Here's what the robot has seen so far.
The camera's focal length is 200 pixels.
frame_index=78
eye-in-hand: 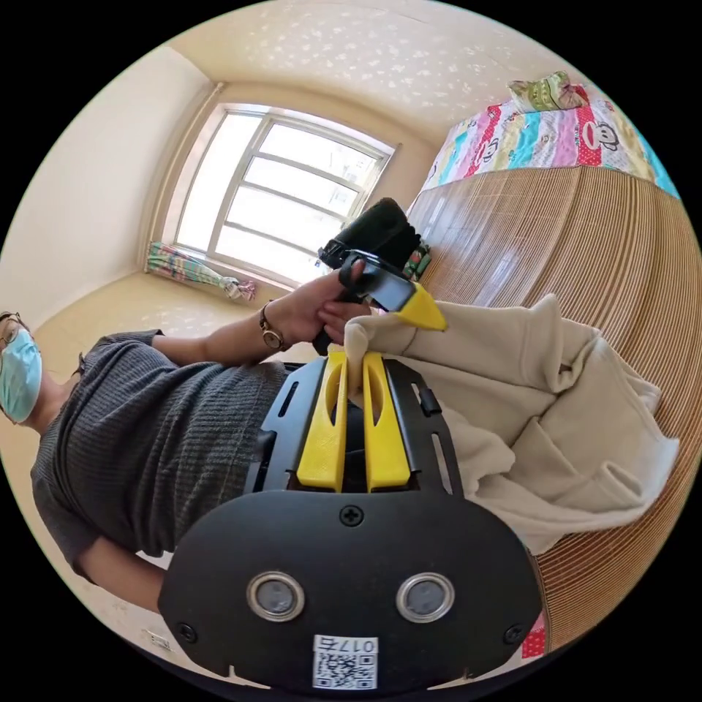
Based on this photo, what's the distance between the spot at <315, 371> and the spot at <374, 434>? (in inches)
Approx. 1.8in

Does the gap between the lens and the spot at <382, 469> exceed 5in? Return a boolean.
False

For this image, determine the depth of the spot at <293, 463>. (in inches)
Approx. 2.4in

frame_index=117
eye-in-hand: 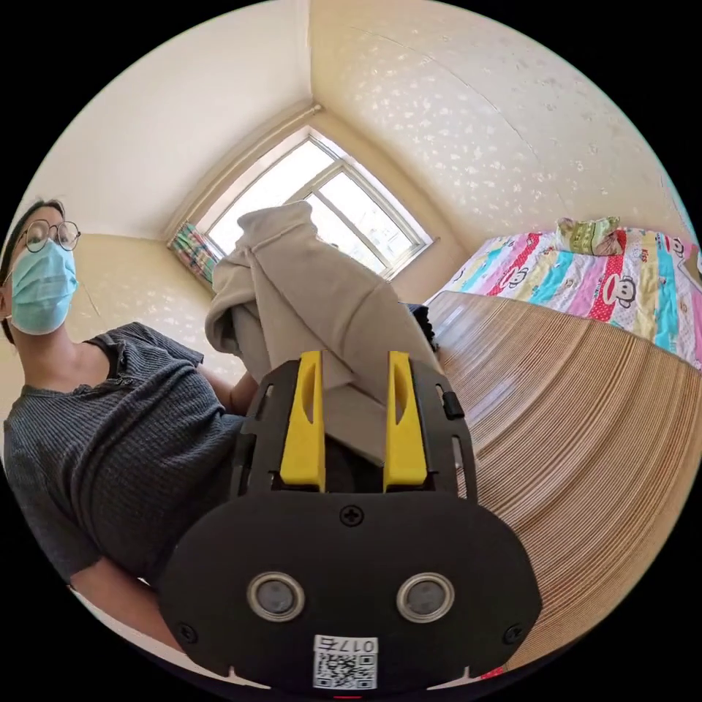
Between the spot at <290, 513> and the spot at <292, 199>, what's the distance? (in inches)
Approx. 107.4in

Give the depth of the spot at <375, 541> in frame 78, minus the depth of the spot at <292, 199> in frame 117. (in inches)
-73.0in

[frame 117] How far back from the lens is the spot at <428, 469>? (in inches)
Approx. 2.4in

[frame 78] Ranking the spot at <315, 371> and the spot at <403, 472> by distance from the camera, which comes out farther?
The spot at <315, 371>

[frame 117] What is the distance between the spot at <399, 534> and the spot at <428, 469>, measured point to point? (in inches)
Approx. 1.0in

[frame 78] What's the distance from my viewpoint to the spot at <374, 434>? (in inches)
Approx. 2.9in

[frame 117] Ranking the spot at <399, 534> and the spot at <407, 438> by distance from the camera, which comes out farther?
The spot at <407, 438>

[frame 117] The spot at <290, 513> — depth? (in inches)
Approx. 1.7in

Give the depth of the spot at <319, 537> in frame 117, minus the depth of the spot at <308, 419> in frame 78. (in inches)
-1.5in

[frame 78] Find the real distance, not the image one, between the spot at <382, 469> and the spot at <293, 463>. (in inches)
Approx. 1.2in

